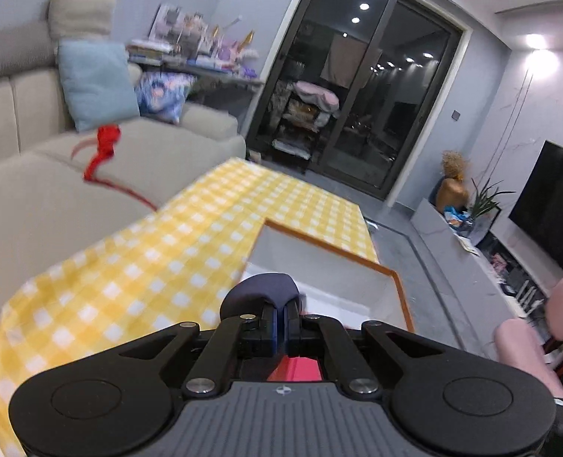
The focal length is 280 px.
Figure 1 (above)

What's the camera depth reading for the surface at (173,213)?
Approximately 0.61 metres.
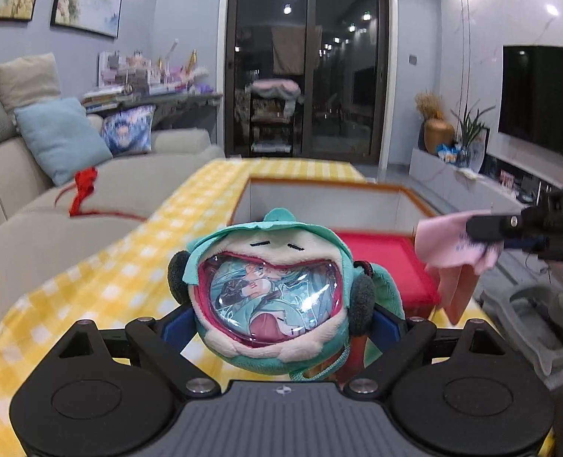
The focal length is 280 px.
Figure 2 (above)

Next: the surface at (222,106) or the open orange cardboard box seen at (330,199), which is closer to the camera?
The open orange cardboard box seen at (330,199).
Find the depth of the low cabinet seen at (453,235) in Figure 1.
Approximately 1.90 metres.
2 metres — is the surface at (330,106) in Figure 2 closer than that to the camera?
No.
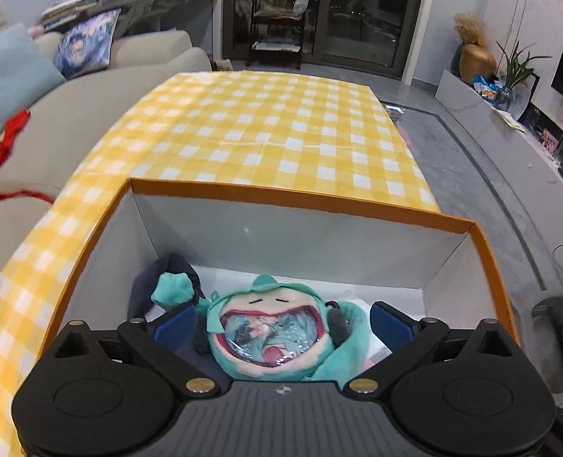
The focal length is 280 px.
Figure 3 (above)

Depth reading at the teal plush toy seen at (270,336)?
Approximately 0.19 metres.
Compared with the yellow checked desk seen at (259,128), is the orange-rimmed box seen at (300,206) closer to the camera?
Yes.
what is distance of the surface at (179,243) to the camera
Approximately 0.24 metres.
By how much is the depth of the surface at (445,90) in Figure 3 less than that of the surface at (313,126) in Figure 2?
0.92 metres.
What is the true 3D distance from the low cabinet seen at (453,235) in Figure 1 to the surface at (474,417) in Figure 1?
Approximately 2.28 metres.
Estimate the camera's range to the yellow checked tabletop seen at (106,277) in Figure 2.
Approximately 0.37 metres.
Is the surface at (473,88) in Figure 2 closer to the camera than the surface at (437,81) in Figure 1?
Yes.
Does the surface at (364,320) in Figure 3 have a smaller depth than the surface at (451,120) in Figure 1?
Yes.
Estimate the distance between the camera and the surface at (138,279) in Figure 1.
Approximately 0.42 metres.
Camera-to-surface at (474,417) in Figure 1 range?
Approximately 0.04 metres.
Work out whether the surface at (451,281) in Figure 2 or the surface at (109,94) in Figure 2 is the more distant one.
The surface at (109,94) in Figure 2.
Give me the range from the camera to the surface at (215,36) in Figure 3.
Approximately 1.85 metres.
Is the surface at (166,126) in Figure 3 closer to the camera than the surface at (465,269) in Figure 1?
Yes.
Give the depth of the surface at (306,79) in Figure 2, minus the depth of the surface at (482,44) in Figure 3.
1.09 metres.
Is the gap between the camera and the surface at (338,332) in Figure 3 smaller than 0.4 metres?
Yes.
